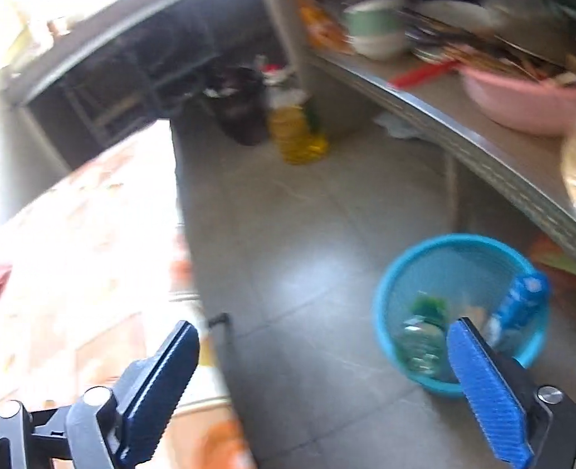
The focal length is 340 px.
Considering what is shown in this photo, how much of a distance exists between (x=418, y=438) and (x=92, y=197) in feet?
2.160

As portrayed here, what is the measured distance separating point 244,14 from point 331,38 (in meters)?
0.655

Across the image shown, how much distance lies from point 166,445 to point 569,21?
0.728m

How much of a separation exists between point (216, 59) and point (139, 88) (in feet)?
1.223

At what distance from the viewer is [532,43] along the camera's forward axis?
0.327 metres

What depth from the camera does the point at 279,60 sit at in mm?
1066

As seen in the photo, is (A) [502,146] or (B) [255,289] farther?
(B) [255,289]

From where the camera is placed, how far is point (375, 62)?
0.674 metres

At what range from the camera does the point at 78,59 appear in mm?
925

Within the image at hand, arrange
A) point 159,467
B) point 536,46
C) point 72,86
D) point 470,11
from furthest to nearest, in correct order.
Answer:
point 72,86 → point 470,11 → point 536,46 → point 159,467

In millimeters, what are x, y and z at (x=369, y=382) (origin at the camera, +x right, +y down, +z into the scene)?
(146, 278, 587)

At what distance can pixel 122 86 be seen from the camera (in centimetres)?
137.2

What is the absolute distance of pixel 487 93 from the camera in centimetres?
37.0

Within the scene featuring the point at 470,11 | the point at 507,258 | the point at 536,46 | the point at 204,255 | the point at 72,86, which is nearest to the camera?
the point at 536,46

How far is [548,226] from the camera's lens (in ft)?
1.055

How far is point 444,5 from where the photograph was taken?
54.2cm

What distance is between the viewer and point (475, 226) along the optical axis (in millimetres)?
709

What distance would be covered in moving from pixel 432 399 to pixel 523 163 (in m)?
0.423

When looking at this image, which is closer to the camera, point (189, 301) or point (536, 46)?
point (189, 301)

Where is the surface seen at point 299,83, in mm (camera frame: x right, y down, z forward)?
(29, -464, 985)

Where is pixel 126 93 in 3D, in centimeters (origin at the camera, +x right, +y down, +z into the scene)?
(-78.4, -65.9, 140.2)

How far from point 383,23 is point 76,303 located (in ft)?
2.366

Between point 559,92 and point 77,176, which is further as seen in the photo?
point 77,176
